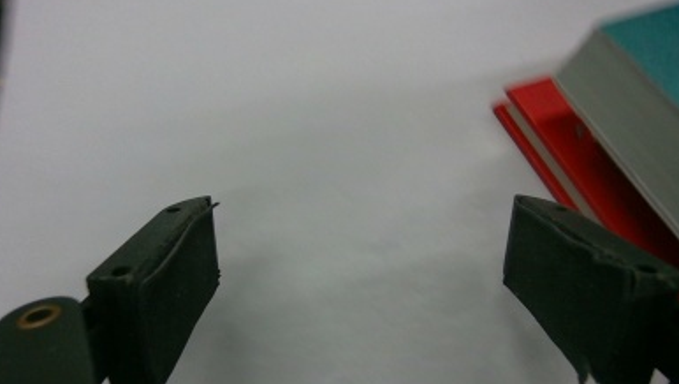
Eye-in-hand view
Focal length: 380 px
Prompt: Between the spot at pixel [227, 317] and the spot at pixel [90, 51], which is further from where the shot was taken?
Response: the spot at pixel [90, 51]

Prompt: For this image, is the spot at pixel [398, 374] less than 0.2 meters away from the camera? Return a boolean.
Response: true

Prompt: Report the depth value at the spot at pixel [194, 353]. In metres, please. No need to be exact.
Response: about 0.11 meters

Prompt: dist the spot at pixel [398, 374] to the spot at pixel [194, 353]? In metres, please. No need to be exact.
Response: about 0.06 meters

